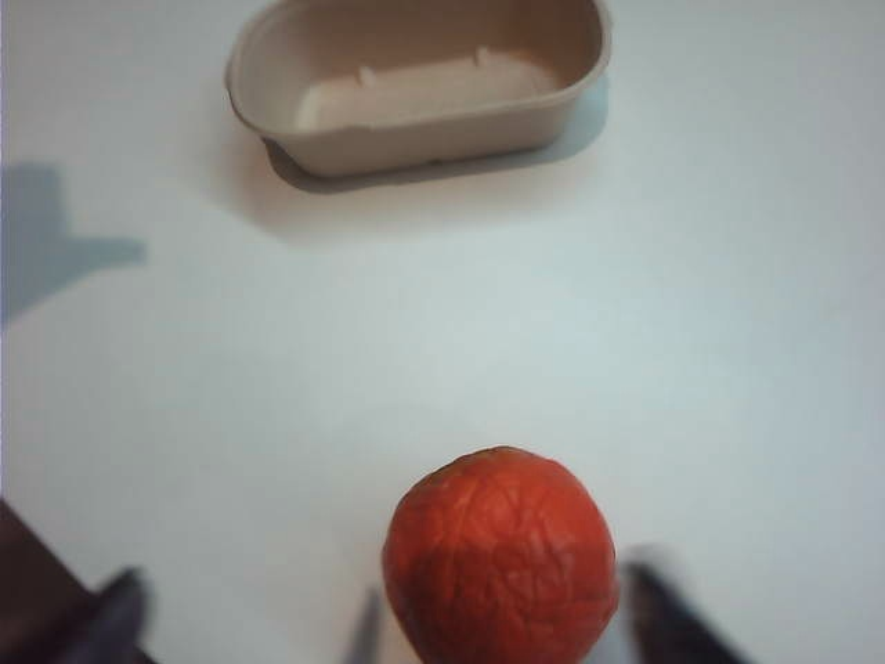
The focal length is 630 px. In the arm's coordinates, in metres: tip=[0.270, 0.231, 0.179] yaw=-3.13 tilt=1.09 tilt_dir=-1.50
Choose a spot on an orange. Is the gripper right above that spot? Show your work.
Orange: at (501, 554)
Where the gripper would land: (451, 635)
Gap right in the image: about 0.013 m
Gap up in the image: about 0.020 m
Image right, in the arm's axes = (cos(yaw), sin(yaw)) = (cos(-3.13), sin(-3.13)) = (-1.000, -0.012)
Image up, in the arm's axes = (-sin(yaw), cos(yaw)) = (0.012, -1.000)
Move = gap right * image right + gap up * image up = 0.013 * (-1.000, -0.012) + 0.020 * (0.012, -1.000) = (-0.013, -0.020) m
Target = tip + move = (0.270, 0.231) + (-0.013, -0.020) = (0.257, 0.211) m
Length of the move = sqrt((-0.013)^2 + (-0.020)^2) = 0.024 m
Lined up (within 0.02 m)? 0.024 >= 0.02, so no
